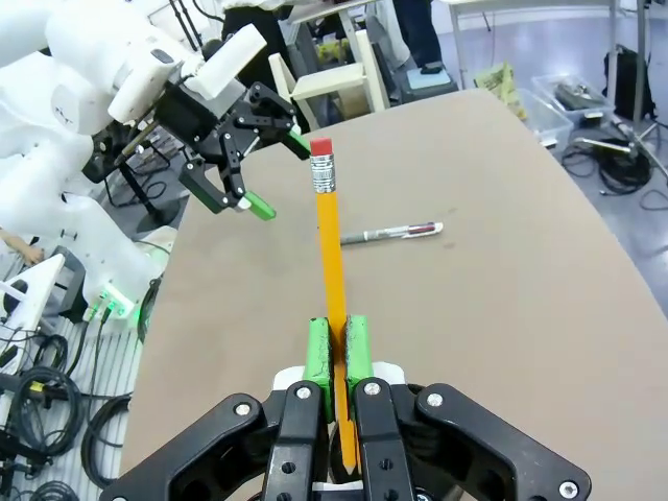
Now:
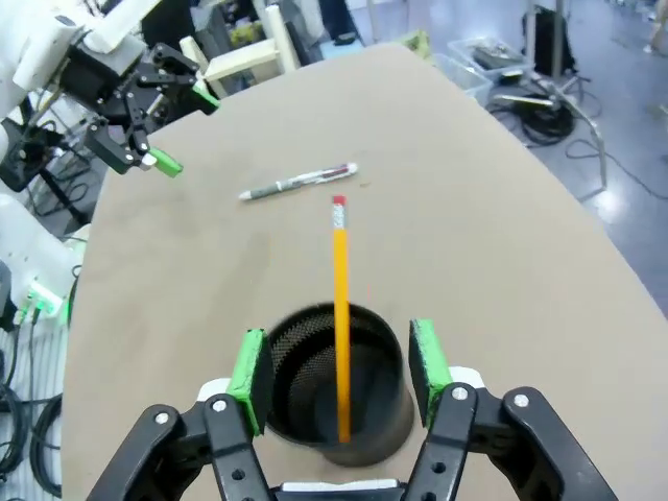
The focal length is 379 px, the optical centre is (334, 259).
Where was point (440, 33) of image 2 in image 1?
[525, 67]
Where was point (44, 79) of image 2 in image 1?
[140, 113]
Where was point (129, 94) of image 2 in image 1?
[227, 135]
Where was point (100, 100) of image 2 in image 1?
[197, 138]
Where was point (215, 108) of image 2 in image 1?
[309, 153]
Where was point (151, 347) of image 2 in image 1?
[227, 375]
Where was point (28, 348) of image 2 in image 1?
[94, 343]
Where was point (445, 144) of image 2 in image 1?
[528, 211]
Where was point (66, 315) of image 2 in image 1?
[137, 320]
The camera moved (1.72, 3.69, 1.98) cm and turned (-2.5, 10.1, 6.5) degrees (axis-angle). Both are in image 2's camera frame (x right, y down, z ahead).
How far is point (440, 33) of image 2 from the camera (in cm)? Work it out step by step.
In image 1: (525, 67)
Lens distortion: too large to triangulate
Estimated depth ≈ 238.6 cm
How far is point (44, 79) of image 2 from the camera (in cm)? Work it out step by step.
In image 1: (140, 113)
Lens distortion: too large to triangulate
Estimated depth ≈ 23.6 cm
